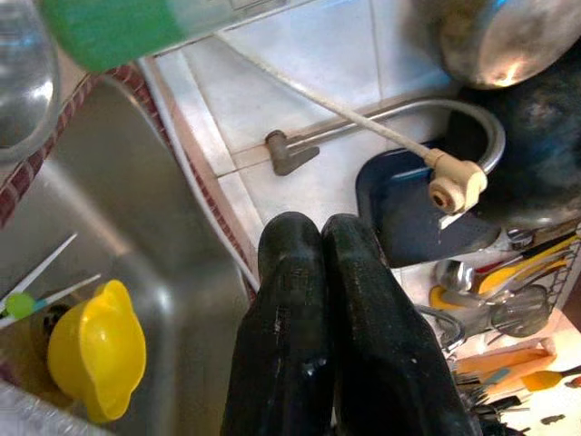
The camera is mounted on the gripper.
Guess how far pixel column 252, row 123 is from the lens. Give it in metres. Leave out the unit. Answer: 0.51
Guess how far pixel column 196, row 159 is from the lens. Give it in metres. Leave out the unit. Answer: 0.49
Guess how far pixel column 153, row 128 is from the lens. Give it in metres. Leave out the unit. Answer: 0.41
